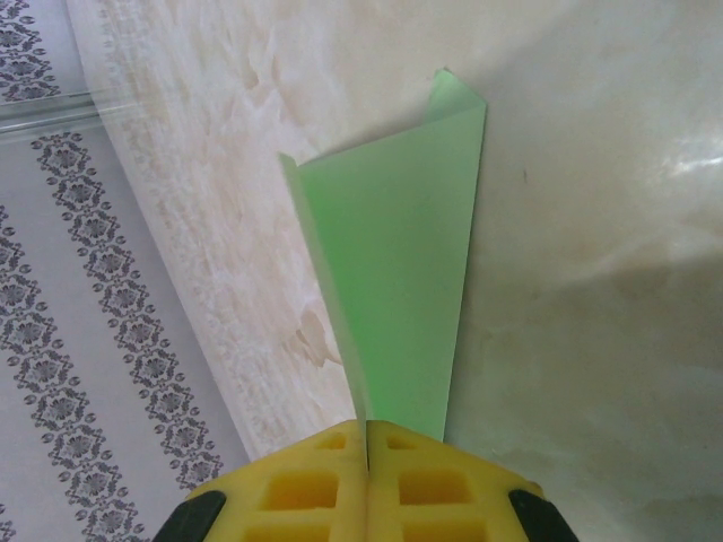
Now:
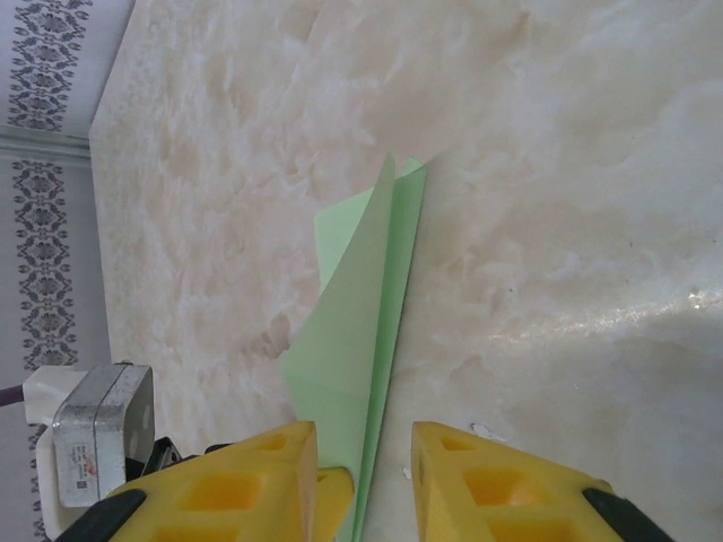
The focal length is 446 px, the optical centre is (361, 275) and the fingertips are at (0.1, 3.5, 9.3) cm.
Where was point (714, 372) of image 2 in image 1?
out of view
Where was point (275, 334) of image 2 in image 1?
[310, 336]
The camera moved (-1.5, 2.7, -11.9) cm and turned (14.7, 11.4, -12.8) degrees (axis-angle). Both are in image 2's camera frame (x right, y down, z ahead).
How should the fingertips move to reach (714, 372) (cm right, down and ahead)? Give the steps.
Same point in image 1: out of view, so can't triangulate
Depth ≈ 12.1 cm
Right of the camera = (x - centre x) × depth / focal length = (714 - 361) × 12.1 / 446 = 9.6 cm
Down from the camera = (y - centre y) × depth / focal length = (372 - 275) × 12.1 / 446 = 2.6 cm
Offset = (right, down, depth) - fingertips = (9.6, 2.6, 12.1) - (0.1, 3.5, 9.3) = (9.5, -0.9, 2.8) cm
Is that point where the fingertips would close? no
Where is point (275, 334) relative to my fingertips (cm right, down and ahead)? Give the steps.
Same point in image 1: (310, 336)
Lens distortion: small
With the camera's turn undone = (310, 336) rotated by (-14.7, -11.4, 12.8) degrees = (182, 440)
Parallax in y = 440 - 334 = 106 px
Pixels from centre = 440 - 275 = 165 px
Depth = (focal length × move down - pixels from centre × move ahead) / parallax = (446 × 2.7 - 165 × (-11.9)) / 106 = (1204.2 - (-1963.5)) / 106 = 3167.7 / 106 = 29.9 cm
Right of the camera = (x - centre x) × depth / focal length = (275 - 361) × 29.9 / 446 = -5.8 cm
Down from the camera = (y - centre y) × depth / focal length = (334 - 275) × 29.9 / 446 = 4.0 cm
Offset = (right, down, depth) - fingertips = (-5.8, 4.0, 29.9) - (0.1, 3.5, 9.3) = (-5.9, 0.5, 20.6) cm
Is that point where the fingertips would close? no
